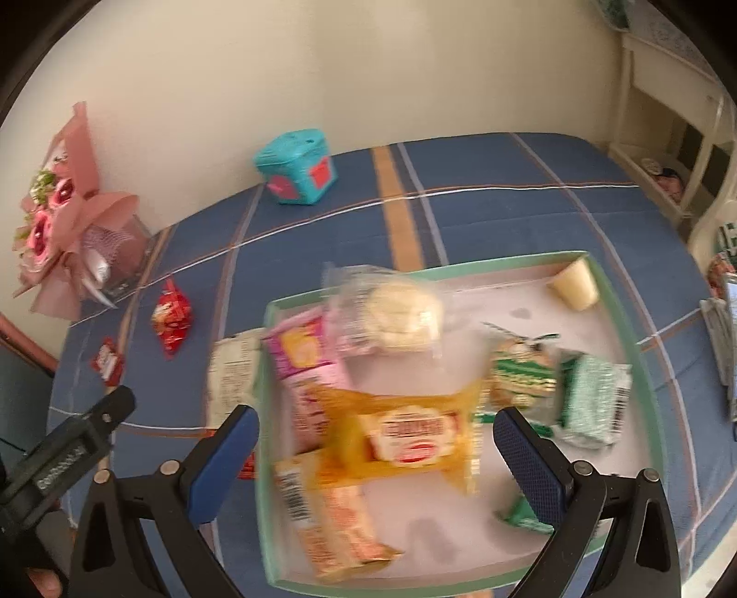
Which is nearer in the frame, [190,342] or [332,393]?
[332,393]

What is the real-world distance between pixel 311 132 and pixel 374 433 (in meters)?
0.35

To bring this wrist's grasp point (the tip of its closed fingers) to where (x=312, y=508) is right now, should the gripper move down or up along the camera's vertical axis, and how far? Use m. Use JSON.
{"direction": "down", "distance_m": 0.071}

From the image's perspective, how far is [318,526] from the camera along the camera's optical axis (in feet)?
0.43

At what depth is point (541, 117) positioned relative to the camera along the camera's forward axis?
333mm

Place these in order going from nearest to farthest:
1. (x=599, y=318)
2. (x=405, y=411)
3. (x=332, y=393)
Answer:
1. (x=405, y=411)
2. (x=332, y=393)
3. (x=599, y=318)

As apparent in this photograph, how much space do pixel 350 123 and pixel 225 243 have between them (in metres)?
0.26

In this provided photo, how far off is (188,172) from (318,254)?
1.109ft

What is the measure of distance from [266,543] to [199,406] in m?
0.15

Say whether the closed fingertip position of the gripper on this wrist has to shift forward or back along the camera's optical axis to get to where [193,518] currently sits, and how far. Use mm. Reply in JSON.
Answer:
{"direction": "back", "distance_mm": 79}

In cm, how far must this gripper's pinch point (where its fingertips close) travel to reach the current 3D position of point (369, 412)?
1.6

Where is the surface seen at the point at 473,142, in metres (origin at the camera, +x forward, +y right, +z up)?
(0.358, 0.157, 0.285)

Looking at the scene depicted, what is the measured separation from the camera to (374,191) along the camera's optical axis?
32.6cm

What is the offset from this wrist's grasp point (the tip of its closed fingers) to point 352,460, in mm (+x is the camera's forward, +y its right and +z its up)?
(3, -12, -33)

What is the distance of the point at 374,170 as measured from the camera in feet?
1.16

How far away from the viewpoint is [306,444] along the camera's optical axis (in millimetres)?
177

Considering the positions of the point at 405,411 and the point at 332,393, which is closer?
the point at 405,411

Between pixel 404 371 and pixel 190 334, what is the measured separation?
0.808 ft

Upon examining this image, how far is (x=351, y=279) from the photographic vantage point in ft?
0.64

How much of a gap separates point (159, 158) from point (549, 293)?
60.2cm

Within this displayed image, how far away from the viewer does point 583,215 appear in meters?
0.25

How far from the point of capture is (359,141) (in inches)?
15.17

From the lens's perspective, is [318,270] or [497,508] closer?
[497,508]

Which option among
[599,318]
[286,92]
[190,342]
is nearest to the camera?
[599,318]

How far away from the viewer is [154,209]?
39.8 centimetres

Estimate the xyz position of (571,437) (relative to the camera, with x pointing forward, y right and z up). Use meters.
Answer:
(0.143, 0.132, -0.075)

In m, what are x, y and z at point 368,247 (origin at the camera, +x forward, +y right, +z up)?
(0.279, -0.005, 0.077)
